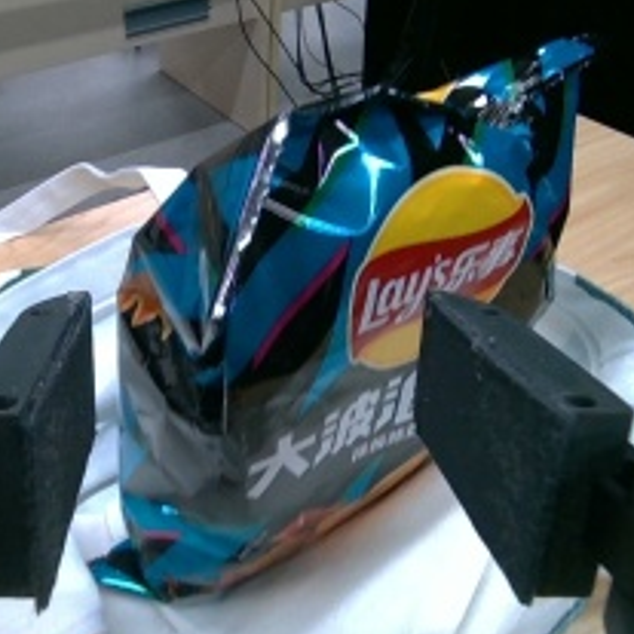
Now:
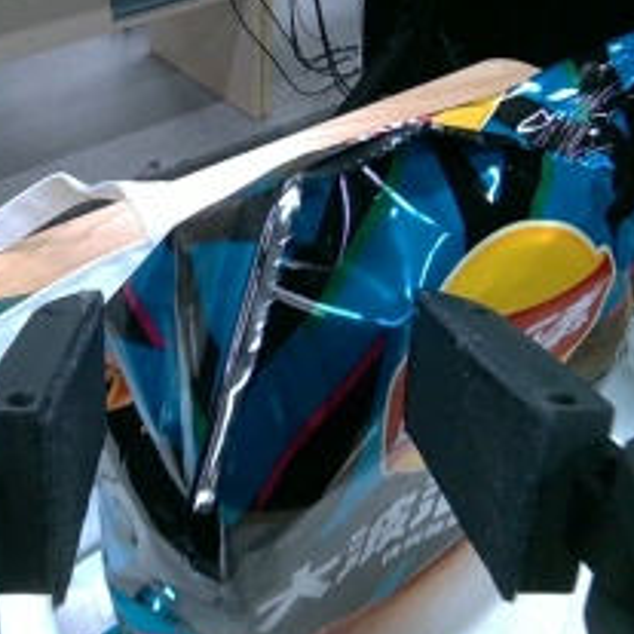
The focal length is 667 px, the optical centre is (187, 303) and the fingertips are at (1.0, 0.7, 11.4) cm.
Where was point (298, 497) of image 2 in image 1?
[283, 364]
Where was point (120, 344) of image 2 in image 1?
[151, 257]
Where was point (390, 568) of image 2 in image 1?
[359, 467]
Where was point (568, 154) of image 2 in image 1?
[499, 124]
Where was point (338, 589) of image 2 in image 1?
[315, 473]
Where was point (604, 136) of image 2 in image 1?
[526, 111]
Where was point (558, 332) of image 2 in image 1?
[490, 261]
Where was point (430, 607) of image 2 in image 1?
[393, 517]
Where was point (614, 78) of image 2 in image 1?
[538, 71]
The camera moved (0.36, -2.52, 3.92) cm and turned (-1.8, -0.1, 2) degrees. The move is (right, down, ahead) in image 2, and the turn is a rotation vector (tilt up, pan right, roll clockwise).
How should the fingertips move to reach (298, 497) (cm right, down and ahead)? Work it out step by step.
Same point in image 1: (283, 364)
Lens distortion: small
Without the rotation = (283, 364) rotated by (1.8, 0.1, -2) degrees = (286, 340)
Shift in y = 340 - 497 = -157 px
Pixels from centre = 340 - 303 = 37 px
Depth = (focal length · move down - pixels from centre · move ahead) / shift = (667 · (-2.52) - 37 · 3.92) / (-157) = (-1680.84 - 145.04) / (-157) = -1825.88 / (-157) = 11.6 cm
Right of the camera = (x - centre x) · depth / focal length = (298 - 187) · 11.6 / 667 = 1.9 cm
Down from the camera = (y - centre y) · depth / focal length = (497 - 303) · 11.6 / 667 = 3.4 cm
From the fingertips = (right, down, depth) - fingertips = (1.9, 3.4, 11.6) - (1.0, 0.7, 11.4) = (0.9, 2.7, 0.2) cm
Between the fingers? no
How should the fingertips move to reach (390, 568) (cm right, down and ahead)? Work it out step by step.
Same point in image 1: (359, 467)
Lens distortion: small
Without the rotation = (359, 467) rotated by (1.8, 0.1, -2) degrees = (364, 439)
Shift in y = 439 - 568 = -129 px
Pixels from centre = 439 - 303 = 136 px
Depth = (focal length · move down - pixels from centre · move ahead) / shift = (667 · (-2.52) - 136 · 3.92) / (-129) = (-1680.84 - 533.12) / (-129) = -2213.96 / (-129) = 17.2 cm
Right of the camera = (x - centre x) · depth / focal length = (390 - 187) · 17.2 / 667 = 5.2 cm
Down from the camera = (y - centre y) · depth / focal length = (568 - 303) · 17.2 / 667 = 6.8 cm
From the fingertips = (right, down, depth) - fingertips = (5.2, 6.8, 17.2) - (1.0, 0.7, 11.4) = (4.2, 6.1, 5.8) cm
Between the fingers? no
